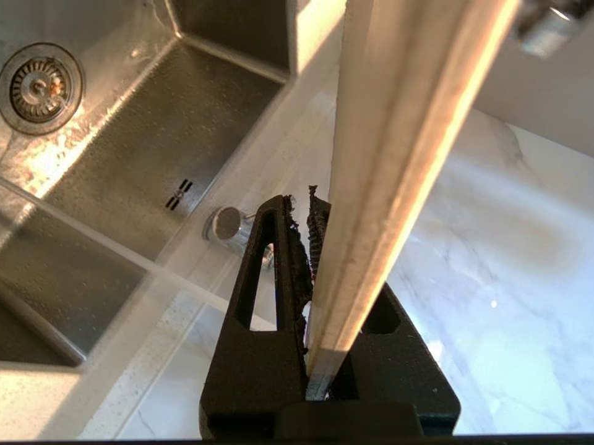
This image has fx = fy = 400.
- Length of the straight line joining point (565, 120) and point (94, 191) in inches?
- 28.8 inches
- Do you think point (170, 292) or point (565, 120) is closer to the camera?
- Point (170, 292)
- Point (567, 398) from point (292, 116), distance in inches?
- 21.8 inches
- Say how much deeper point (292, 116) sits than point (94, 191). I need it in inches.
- 4.8 inches
